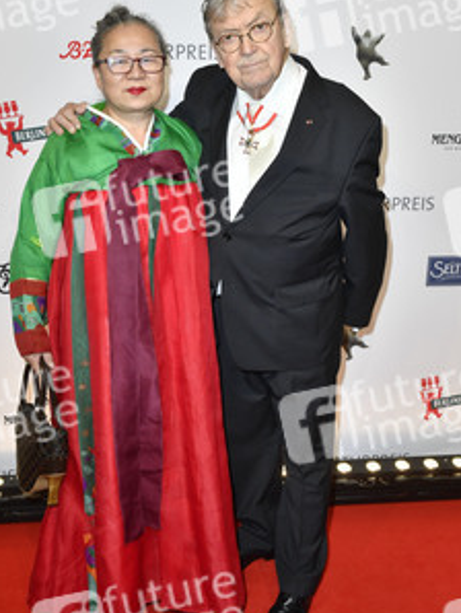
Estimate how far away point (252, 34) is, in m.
1.652
